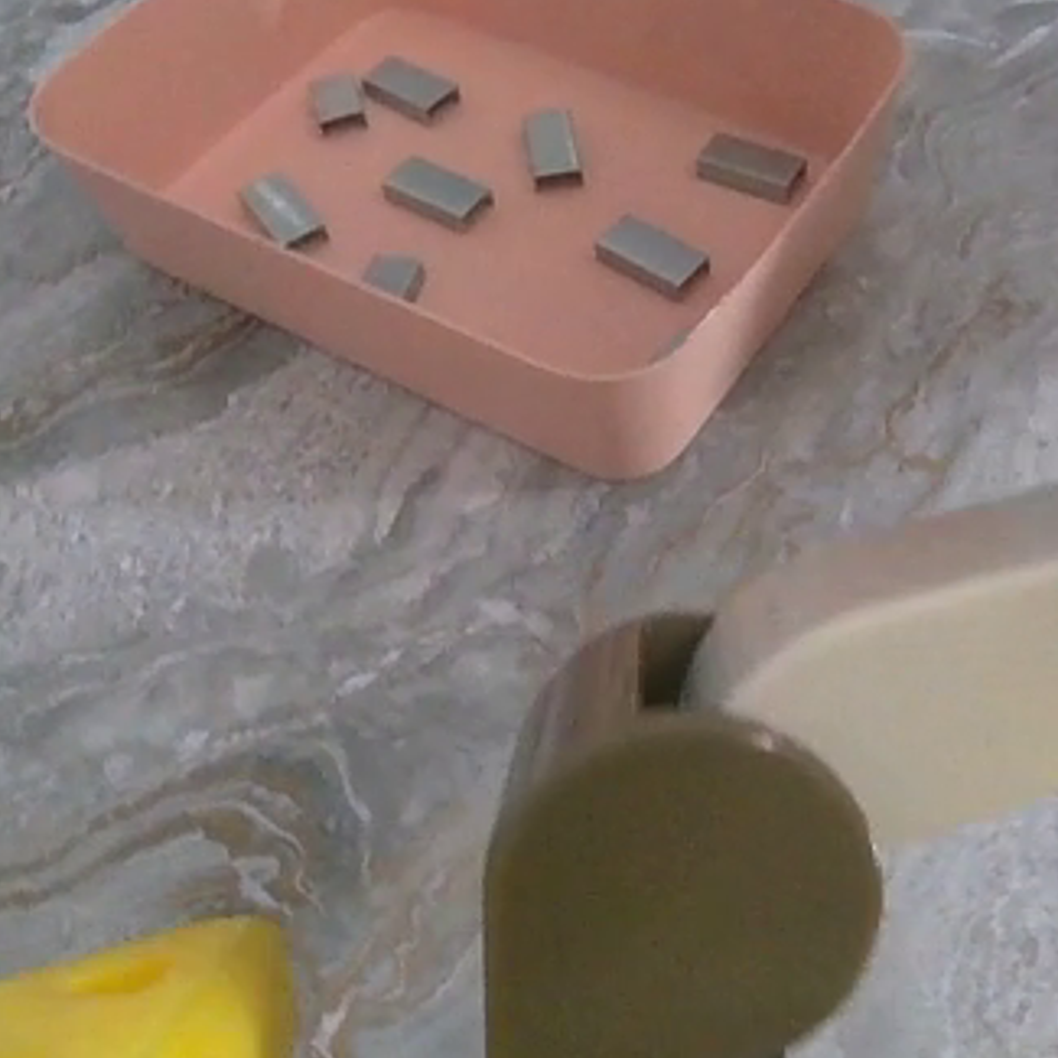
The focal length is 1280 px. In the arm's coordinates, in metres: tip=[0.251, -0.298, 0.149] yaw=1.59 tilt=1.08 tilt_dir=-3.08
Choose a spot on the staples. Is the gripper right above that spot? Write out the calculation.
Staples: at (434, 190)
Where the gripper would land: (678, 993)
Error right in the picture ≈ -0.070 m
Error up in the picture ≈ 0.232 m
Picture right, in the arm's axes = (cos(yaw), sin(yaw)) = (cos(1.59), sin(1.59)) = (-0.019, 1.000)
Picture up, in the arm's axes = (-sin(yaw), cos(yaw)) = (-1.000, -0.019)
Move = error right × picture right + error up × picture up = -0.070 × (-0.019, 1.000) + 0.232 × (-1.000, -0.019) = (-0.231, -0.074) m
Target = tip + move = (0.251, -0.298) + (-0.231, -0.074) = (0.020, -0.372) m
Length of the move = √((-0.231)² + (-0.074)²) = 0.243 m
Lined up (within 0.02 m)? 0.243 ≥ 0.02, so no
